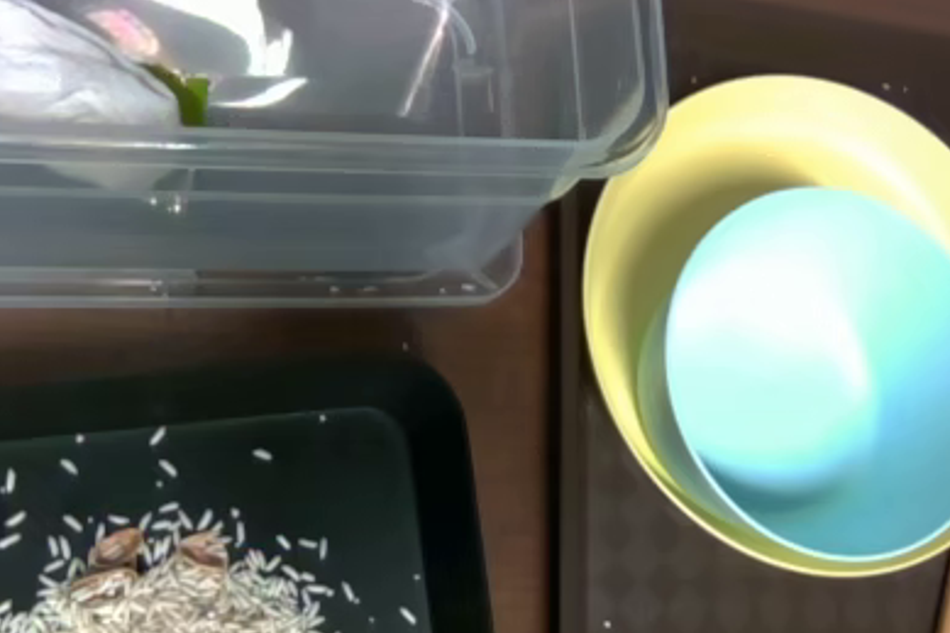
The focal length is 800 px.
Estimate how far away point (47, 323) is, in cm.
25.1
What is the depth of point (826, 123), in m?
0.306
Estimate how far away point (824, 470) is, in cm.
28.9
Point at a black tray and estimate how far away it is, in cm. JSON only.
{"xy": [360, 485], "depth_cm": 26.2}
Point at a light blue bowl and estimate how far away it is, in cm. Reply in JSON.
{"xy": [831, 362], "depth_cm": 30.0}
